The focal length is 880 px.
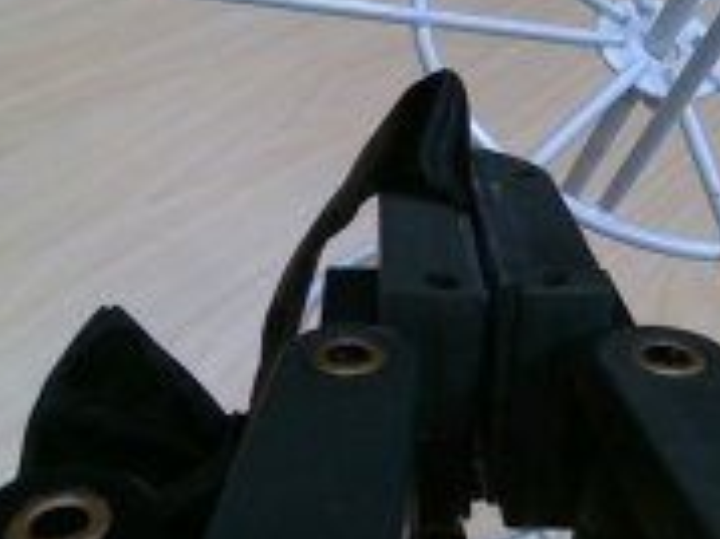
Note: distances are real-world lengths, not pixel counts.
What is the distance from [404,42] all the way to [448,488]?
0.380 meters

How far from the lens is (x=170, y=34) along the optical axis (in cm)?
42.2

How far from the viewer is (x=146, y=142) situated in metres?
0.389

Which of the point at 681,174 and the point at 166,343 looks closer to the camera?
the point at 166,343

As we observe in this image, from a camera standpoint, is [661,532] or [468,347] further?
[468,347]

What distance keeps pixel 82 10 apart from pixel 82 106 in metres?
0.060

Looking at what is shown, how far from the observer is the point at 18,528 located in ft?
0.204

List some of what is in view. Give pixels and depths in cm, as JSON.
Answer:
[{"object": "strap", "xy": [436, 146], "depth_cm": 12.0}, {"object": "hub", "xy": [637, 54], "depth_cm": 17.4}]

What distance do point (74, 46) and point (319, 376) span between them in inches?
14.78

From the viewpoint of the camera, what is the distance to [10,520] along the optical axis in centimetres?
6.3

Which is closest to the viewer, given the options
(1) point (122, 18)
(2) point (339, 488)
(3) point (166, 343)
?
(2) point (339, 488)

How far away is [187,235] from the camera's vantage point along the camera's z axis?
0.369 meters

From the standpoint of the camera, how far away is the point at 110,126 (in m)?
0.390

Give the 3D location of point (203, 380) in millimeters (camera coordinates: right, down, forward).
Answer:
(-59, 42, 339)

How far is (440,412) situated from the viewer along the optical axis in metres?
0.089

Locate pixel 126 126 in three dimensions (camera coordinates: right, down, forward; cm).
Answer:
(-10.4, -6.4, 39.2)

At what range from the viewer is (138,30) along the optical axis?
16.56 inches

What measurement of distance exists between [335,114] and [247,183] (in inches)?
2.30
